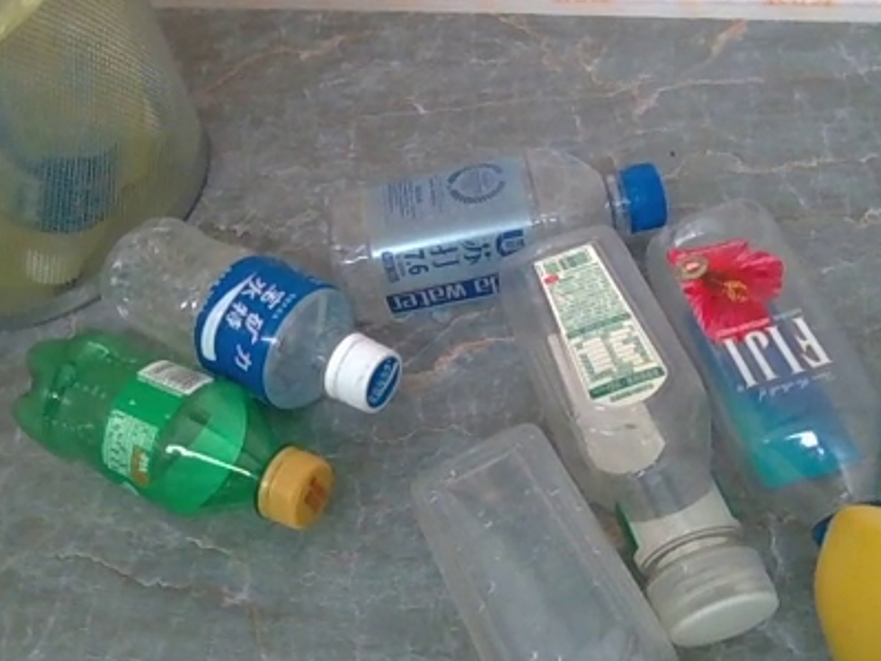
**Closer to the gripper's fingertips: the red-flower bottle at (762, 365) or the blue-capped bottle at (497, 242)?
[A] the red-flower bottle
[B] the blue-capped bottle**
[A]

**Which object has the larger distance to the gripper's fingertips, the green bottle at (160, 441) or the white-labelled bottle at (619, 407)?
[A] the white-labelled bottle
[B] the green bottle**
[B]

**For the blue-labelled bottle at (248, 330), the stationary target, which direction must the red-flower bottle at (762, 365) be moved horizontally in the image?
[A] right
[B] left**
[B]

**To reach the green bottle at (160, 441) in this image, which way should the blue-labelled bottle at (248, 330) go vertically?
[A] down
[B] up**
[A]

